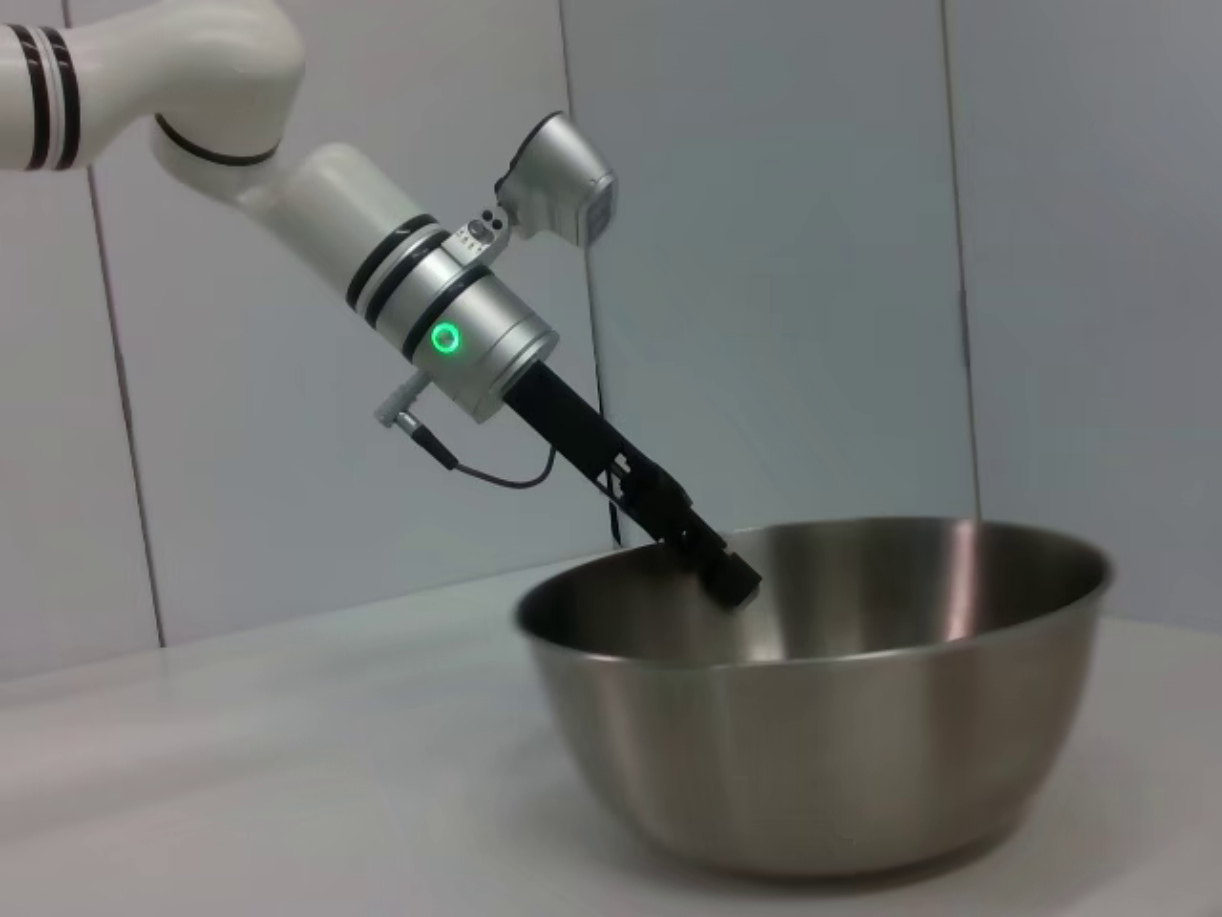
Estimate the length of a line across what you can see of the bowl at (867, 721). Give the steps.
Actual size ≈ 18.0 cm
Opposite edges: (554, 716), (1082, 683)
Size in the image = √((1082 - 554)² + (716 - 683)²) = 529 px
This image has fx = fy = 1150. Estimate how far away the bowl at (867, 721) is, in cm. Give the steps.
Distance from the camera = focal length × actual size / size in the image = 1150 × 18.0 / 529 = 39.1 cm
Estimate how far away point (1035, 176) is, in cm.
68.2
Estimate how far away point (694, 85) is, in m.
0.897
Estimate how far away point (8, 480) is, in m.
0.781
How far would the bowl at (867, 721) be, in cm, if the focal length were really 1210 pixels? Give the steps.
Distance from the camera = focal length × actual size / size in the image = 1210 × 18.0 / 529 = 41.2 cm
